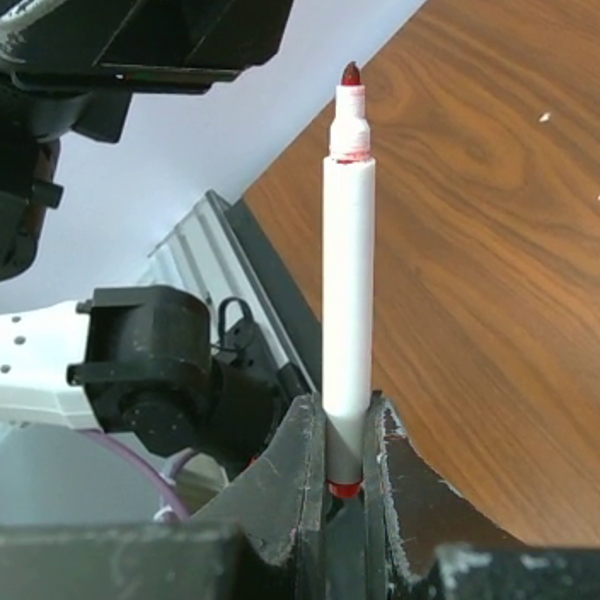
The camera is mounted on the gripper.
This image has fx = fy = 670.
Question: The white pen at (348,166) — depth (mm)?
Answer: The camera is 112 mm from the white pen at (348,166).

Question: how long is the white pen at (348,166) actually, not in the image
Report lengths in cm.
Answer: It comes to about 7.9 cm.

